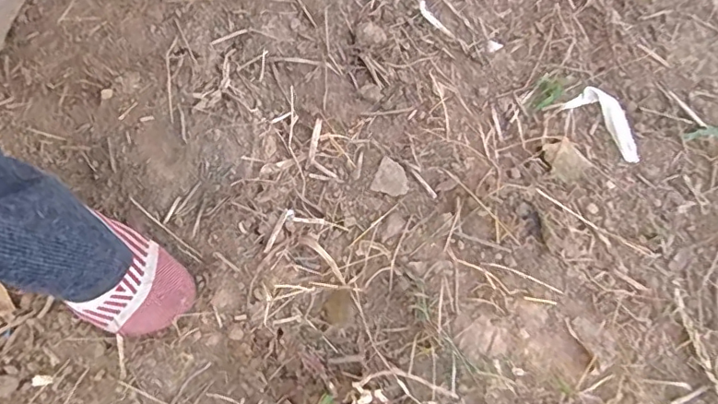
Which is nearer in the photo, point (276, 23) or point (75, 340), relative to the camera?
point (75, 340)

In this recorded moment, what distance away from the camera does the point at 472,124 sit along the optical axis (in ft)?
1.816

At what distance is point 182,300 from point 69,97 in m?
0.262

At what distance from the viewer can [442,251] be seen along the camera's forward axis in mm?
496

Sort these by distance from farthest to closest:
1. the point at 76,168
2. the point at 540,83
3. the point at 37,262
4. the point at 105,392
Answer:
the point at 540,83
the point at 76,168
the point at 105,392
the point at 37,262

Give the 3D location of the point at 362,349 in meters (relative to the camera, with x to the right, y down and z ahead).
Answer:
(0.003, 0.135, 0.477)

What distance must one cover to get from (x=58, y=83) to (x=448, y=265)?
45.2 centimetres

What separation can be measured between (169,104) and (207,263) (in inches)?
6.75

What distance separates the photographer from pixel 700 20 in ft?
2.045

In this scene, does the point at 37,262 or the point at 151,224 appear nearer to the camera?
the point at 37,262

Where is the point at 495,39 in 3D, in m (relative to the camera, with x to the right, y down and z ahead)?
(0.153, -0.184, 0.588)

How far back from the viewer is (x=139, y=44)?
1.772 ft

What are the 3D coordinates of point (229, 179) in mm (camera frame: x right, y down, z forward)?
(-129, -22, 502)

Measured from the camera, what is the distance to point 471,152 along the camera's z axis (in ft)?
1.757

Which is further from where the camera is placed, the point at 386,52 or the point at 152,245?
the point at 386,52

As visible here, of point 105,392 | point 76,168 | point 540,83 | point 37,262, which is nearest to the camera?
point 37,262

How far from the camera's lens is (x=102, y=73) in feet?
1.730

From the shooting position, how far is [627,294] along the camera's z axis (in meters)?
0.510

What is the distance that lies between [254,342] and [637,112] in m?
0.472

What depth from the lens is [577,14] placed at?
59.7cm

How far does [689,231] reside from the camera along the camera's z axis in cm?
54.6

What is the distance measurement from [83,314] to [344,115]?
319 mm

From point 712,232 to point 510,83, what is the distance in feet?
0.833
